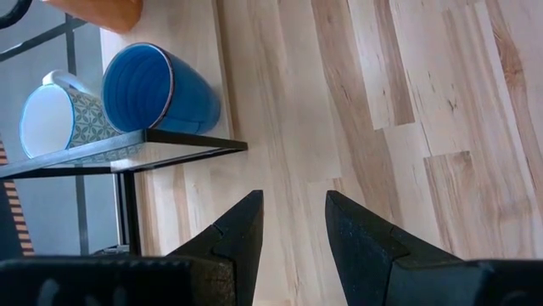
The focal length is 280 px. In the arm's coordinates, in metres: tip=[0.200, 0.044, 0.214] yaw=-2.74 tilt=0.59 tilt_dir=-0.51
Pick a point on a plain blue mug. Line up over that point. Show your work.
Plain blue mug: at (159, 97)
Where the gripper would land: (356, 190)
Offset right in the image ≈ -0.199 m
Offset up in the image ≈ 0.104 m
Image right, in the arm's axes = (cos(yaw), sin(yaw)) = (cos(-2.74), sin(-2.74)) = (-0.920, -0.391)
Image up, in the arm's axes = (-sin(yaw), cos(yaw)) = (0.391, -0.920)
Move = offset right * image right + offset up * image up = -0.199 * (-0.920, -0.391) + 0.104 * (0.391, -0.920) = (0.224, -0.018) m
Goal = tip + move = (0.200, 0.044) + (0.224, -0.018) = (0.424, 0.026) m
Distance to move = sqrt(0.224^2 + (-0.018)^2) = 0.225 m
Lined up before moving (within 0.02 m)? 0.225 >= 0.02, so no
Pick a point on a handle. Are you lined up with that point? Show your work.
Handle: at (61, 77)
Where the gripper would land: (356, 190)
Offset right in the image ≈ -0.300 m
Offset up in the image ≈ 0.127 m
Image right, in the arm's axes = (cos(yaw), sin(yaw)) = (cos(-2.74), sin(-2.74)) = (-0.920, -0.391)
Image up, in the arm's axes = (-sin(yaw), cos(yaw)) = (0.391, -0.920)
Move = offset right * image right + offset up * image up = -0.300 * (-0.920, -0.391) + 0.127 * (0.391, -0.920) = (0.326, 0.000) m
Goal = tip + move = (0.200, 0.044) + (0.326, 0.000) = (0.526, 0.044) m
Distance to move = sqrt(0.326^2 + 0.000^2) = 0.326 m
Lined up (within 0.02 m)? 0.326 >= 0.02, so no
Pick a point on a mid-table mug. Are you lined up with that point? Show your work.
Mid-table mug: at (64, 123)
Where the gripper would land: (356, 190)
Offset right in the image ≈ -0.269 m
Offset up in the image ≈ 0.068 m
Image right, in the arm's axes = (cos(yaw), sin(yaw)) = (cos(-2.74), sin(-2.74)) = (-0.920, -0.391)
Image up, in the arm's axes = (-sin(yaw), cos(yaw)) = (0.391, -0.920)
Move = offset right * image right + offset up * image up = -0.269 * (-0.920, -0.391) + 0.068 * (0.391, -0.920) = (0.274, 0.043) m
Goal = tip + move = (0.200, 0.044) + (0.274, 0.043) = (0.474, 0.087) m
Distance to move = sqrt(0.274^2 + 0.043^2) = 0.277 m
Lined up (within 0.02 m)? 0.277 >= 0.02, so no
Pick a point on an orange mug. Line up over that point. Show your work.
Orange mug: at (114, 14)
Where the gripper would land: (356, 190)
Offset right in the image ≈ -0.289 m
Offset up in the image ≈ 0.229 m
Image right, in the arm's axes = (cos(yaw), sin(yaw)) = (cos(-2.74), sin(-2.74)) = (-0.920, -0.391)
Image up, in the arm's axes = (-sin(yaw), cos(yaw)) = (0.391, -0.920)
Move = offset right * image right + offset up * image up = -0.289 * (-0.920, -0.391) + 0.229 * (0.391, -0.920) = (0.355, -0.098) m
Goal = tip + move = (0.200, 0.044) + (0.355, -0.098) = (0.555, -0.054) m
Distance to move = sqrt(0.355^2 + (-0.098)^2) = 0.368 m
Lined up before moving (within 0.02 m)? 0.368 >= 0.02, so no
